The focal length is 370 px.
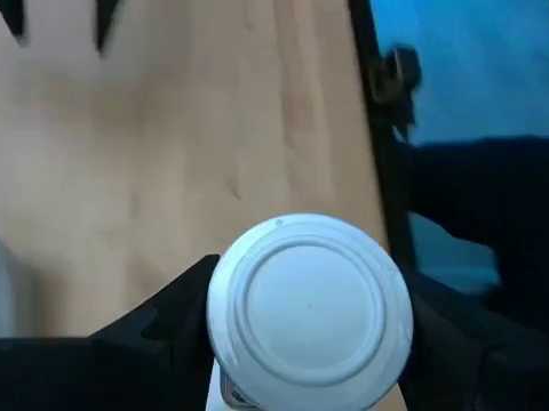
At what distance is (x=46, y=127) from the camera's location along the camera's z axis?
0.316 m

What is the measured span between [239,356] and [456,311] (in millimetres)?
44

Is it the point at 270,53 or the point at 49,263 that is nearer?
the point at 49,263

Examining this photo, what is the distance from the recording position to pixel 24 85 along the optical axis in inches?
12.75

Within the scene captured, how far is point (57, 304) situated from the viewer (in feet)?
0.900

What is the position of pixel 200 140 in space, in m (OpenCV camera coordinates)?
(-0.070, -0.061, 0.348)

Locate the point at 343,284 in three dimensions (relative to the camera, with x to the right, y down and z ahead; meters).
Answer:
(0.015, 0.017, 0.082)

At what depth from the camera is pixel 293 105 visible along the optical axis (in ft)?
1.268

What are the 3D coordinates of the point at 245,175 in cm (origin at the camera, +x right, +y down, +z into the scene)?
(-2.8, -2.8, 34.8)

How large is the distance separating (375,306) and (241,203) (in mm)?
264

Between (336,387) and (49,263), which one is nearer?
(336,387)

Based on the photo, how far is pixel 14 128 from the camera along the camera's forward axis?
1.014 feet

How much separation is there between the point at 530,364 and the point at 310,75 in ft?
1.271

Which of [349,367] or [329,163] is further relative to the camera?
[329,163]

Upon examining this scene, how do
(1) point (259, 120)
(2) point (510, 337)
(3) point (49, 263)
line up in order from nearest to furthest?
(2) point (510, 337) < (3) point (49, 263) < (1) point (259, 120)

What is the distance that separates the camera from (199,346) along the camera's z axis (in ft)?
0.260

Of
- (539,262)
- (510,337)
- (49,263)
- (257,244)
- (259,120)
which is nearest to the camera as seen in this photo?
(510,337)

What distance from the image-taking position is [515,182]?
43.2 centimetres

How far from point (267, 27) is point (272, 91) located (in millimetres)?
84

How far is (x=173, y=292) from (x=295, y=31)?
0.407 metres

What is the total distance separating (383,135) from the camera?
15.52 inches

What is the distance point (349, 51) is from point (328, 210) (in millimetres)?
199

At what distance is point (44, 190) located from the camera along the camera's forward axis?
0.299 metres
